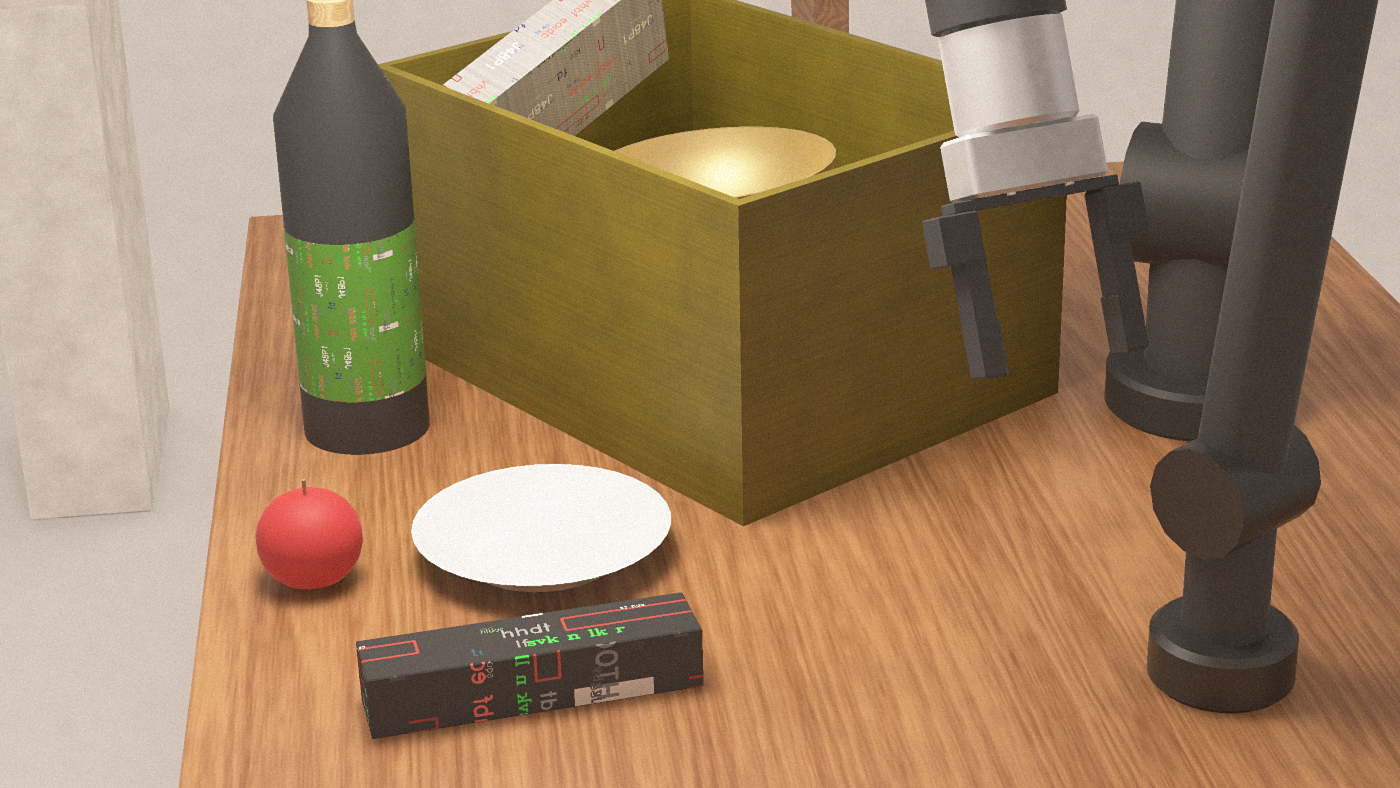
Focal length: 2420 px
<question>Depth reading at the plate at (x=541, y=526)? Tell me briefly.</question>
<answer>Its depth is about 1.56m.</answer>
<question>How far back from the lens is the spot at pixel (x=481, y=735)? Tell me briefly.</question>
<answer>1.35m, roughly.</answer>
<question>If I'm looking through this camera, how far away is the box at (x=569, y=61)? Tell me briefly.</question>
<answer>Close to 1.73m.</answer>
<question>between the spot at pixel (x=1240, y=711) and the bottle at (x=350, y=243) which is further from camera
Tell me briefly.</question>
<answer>The bottle at (x=350, y=243) is more distant.</answer>
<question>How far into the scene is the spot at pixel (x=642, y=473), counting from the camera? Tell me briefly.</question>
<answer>Approximately 1.63m.</answer>
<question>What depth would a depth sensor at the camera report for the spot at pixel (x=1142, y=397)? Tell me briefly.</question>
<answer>It's roughly 1.66m from the lens.</answer>
